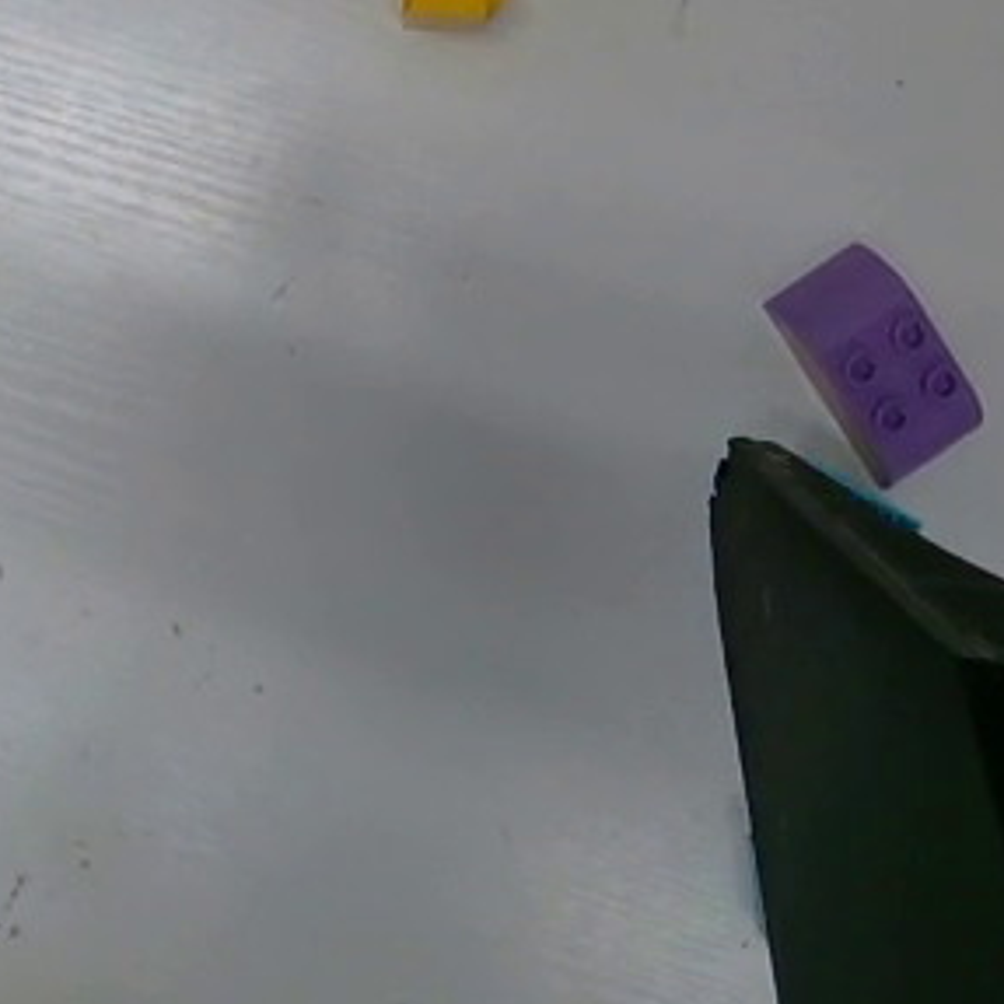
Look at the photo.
So the gripper opens to 8 centimeters. Is the square purple brick @ <855, 323> too wide for it? No.
Holding the camera still, in which sideways direction must the square purple brick @ <855, 323> be moved to be centred in the image? Left.
